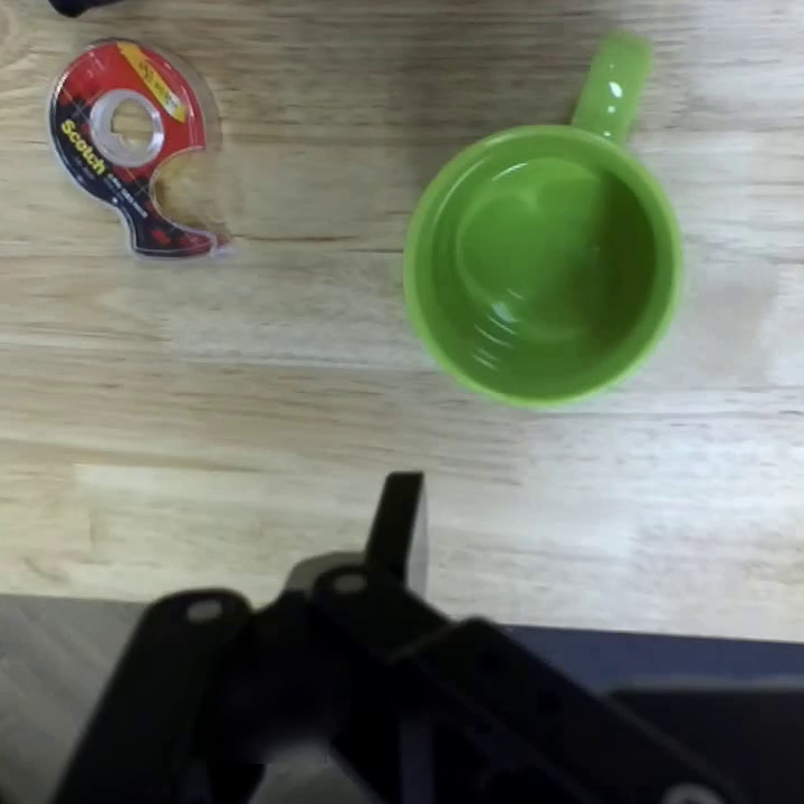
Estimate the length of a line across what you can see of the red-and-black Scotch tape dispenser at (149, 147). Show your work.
True span: about 6.0 cm
Opposite edges: (62, 163), (206, 138)
Span in the image = sqrt((206 - 62)^2 + (163 - 138)^2) = 146 px
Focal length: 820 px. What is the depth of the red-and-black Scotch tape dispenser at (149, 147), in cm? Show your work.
Distance = focal length * true span / span in the image = 820 * 6.0 / 146 = 33.7 cm
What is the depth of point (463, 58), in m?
0.322
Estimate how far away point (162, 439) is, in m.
0.376
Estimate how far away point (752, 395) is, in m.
0.348
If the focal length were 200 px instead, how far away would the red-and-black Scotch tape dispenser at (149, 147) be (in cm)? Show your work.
Distance = focal length * true span / span in the image = 200 * 6.0 / 146 = 8.2 cm
